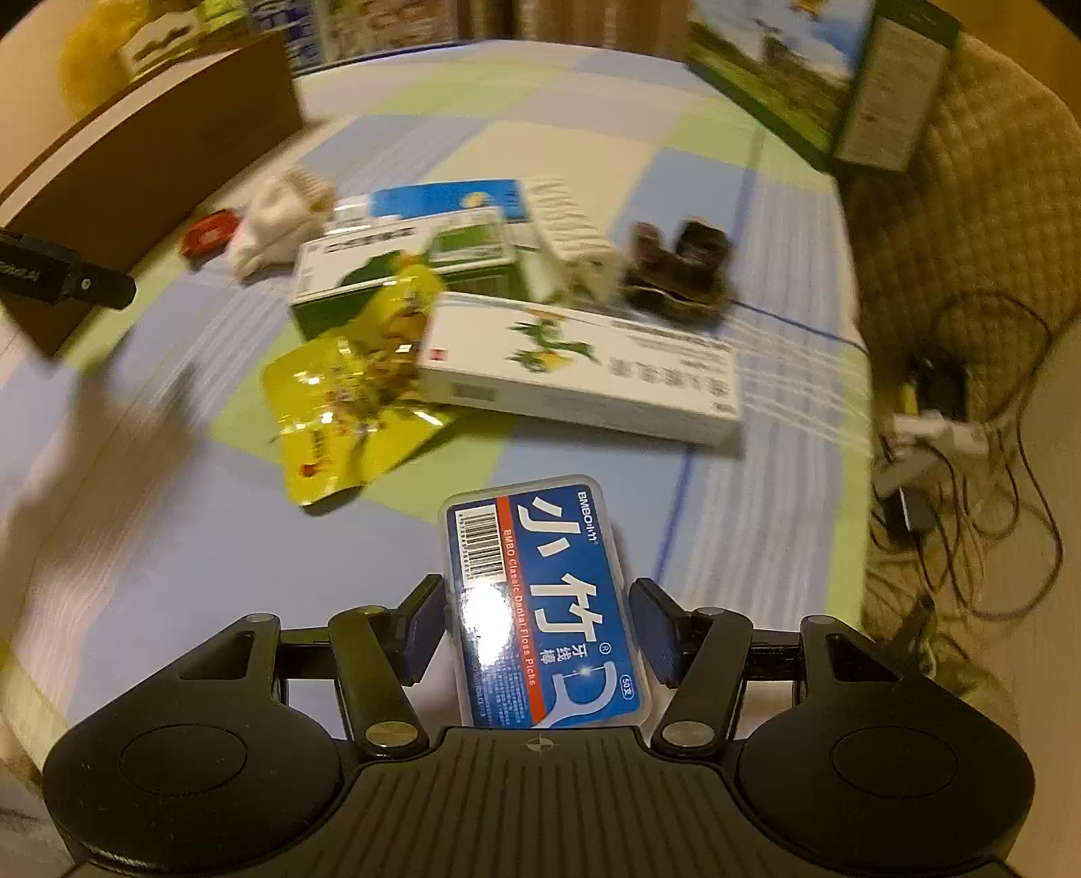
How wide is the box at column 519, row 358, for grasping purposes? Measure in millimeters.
Somewhere near 44 millimeters.
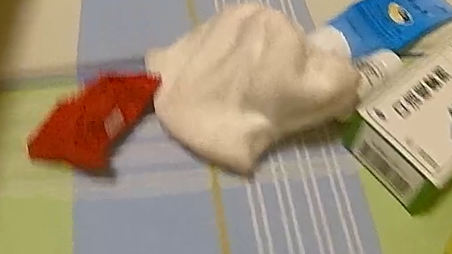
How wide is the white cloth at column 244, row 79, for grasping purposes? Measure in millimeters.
Somewhere near 82 millimeters.
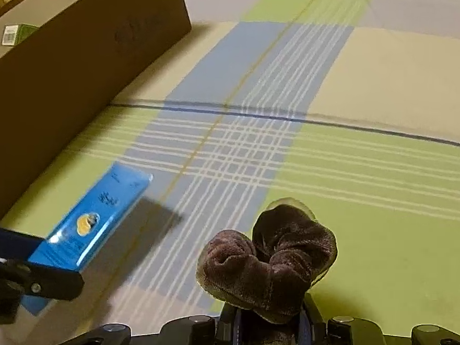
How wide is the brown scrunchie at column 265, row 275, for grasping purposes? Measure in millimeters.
Somewhere near 32 millimeters.
